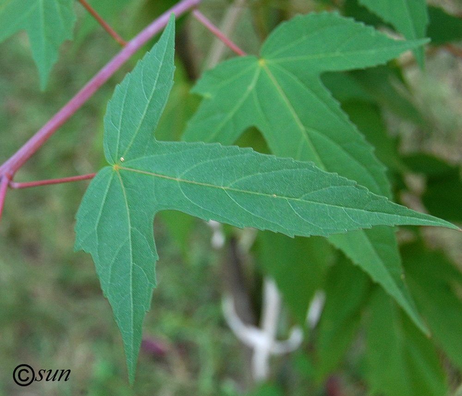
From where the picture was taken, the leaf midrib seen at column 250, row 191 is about 0.211 m away.
